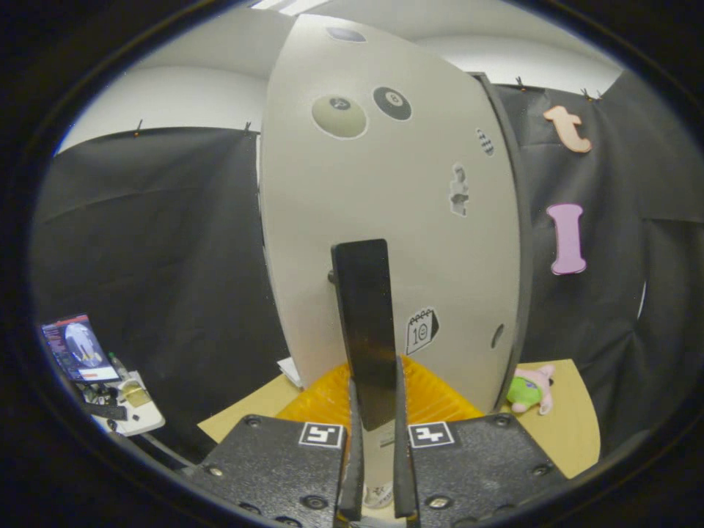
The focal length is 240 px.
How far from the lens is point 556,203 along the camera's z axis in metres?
0.630

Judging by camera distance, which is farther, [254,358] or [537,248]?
[254,358]

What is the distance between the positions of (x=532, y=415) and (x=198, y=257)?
1.443 metres

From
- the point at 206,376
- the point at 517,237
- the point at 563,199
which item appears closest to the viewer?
the point at 517,237

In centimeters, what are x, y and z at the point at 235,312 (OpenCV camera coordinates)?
(-58.1, 26.5, 106.5)

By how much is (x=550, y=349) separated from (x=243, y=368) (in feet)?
4.888

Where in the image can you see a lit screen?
[77,349]

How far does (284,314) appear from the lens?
0.117 m

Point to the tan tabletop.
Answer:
[577,429]

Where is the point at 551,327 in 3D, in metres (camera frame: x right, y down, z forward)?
(0.821, 0.297, 0.708)

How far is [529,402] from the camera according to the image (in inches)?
15.78

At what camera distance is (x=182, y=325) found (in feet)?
2.905

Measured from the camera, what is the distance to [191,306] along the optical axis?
927mm

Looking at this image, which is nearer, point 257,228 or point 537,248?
point 537,248

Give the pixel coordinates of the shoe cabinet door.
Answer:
(390, 213)

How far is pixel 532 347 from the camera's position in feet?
2.480

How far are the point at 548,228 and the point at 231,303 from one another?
1426 millimetres

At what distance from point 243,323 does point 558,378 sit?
4.638 feet

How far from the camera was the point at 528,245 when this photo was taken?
1.012 feet

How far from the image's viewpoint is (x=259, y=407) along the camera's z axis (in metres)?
0.644
